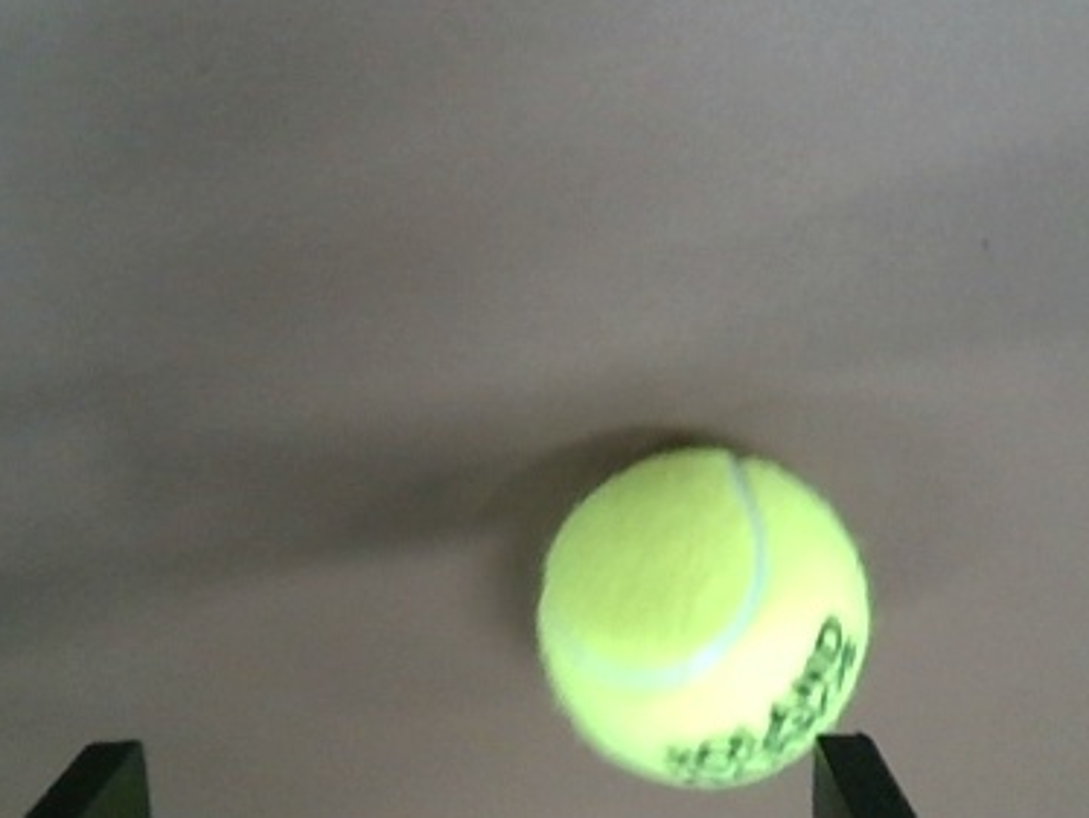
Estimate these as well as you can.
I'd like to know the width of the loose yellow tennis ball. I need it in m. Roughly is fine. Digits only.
0.07
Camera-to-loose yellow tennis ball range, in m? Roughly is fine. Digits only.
0.21
